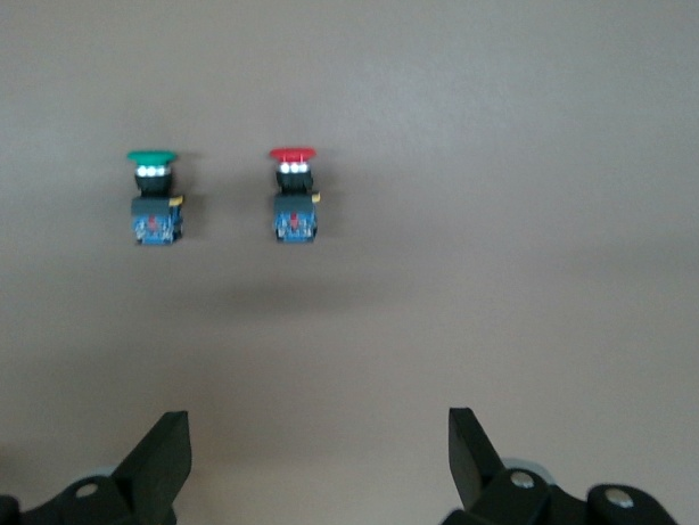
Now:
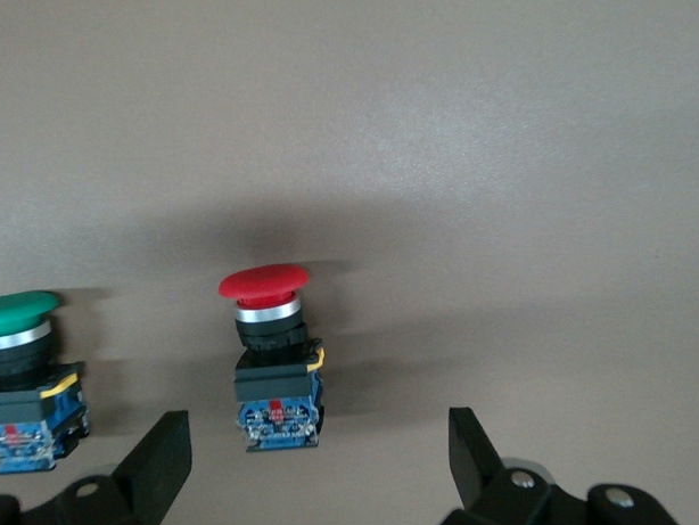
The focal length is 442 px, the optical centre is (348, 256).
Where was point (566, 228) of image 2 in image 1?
[455, 141]
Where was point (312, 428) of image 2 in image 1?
[311, 233]
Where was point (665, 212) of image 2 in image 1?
[508, 138]
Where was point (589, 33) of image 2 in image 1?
[476, 35]
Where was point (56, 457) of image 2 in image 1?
[171, 240]
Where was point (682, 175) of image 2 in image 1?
[518, 119]
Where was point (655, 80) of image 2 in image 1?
[508, 65]
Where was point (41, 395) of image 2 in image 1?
[169, 203]
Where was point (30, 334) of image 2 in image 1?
[162, 171]
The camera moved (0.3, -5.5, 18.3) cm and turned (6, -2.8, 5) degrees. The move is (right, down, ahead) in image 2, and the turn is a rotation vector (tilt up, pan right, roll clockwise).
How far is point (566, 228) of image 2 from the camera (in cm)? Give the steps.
Same point in image 1: (455, 141)
Lens distortion: small
Without the rotation = (455, 141) rotated by (-6, 2.8, -5) degrees = (467, 178)
Shift in x = 467 - 566 = -99 px
Pixels from centre = 467 - 348 = 119 px
Depth = (focal length * move right - pixels from centre * move ahead) / shift = (442 * 0.3 - 119 * 18.3) / (-99) = (132.6 - 2177.7) / (-99) = -2045.1 / (-99) = 20.7 cm
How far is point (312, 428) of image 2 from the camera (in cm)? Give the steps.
Same point in image 1: (311, 233)
Lens distortion: small
Without the rotation = (311, 233) rotated by (-6, 2.8, -5) degrees = (333, 282)
Shift in y = 282 - 428 = -146 px
Pixels from centre = 282 - 256 = 26 px
Depth = (focal length * move down - pixels from centre * move ahead) / shift = (442 * (-5.5) - 26 * 18.3) / (-146) = (-2431 - 475.8) / (-146) = -2906.8 / (-146) = 19.9 cm
